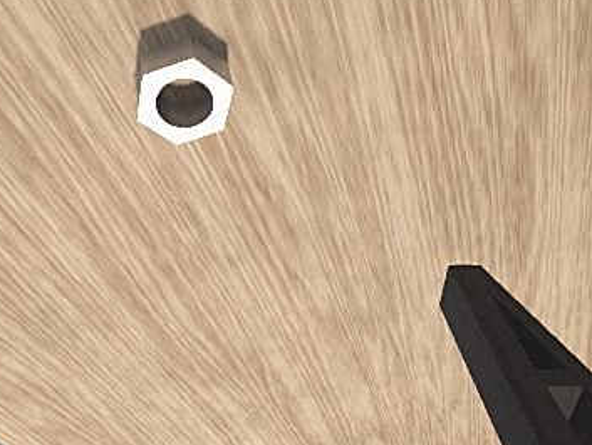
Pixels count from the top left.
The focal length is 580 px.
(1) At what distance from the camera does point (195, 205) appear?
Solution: approximately 21.0 cm
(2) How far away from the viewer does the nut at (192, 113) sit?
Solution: approximately 17.4 cm
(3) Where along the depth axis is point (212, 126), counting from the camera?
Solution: approximately 17.0 cm
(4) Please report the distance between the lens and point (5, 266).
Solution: approximately 21.2 cm
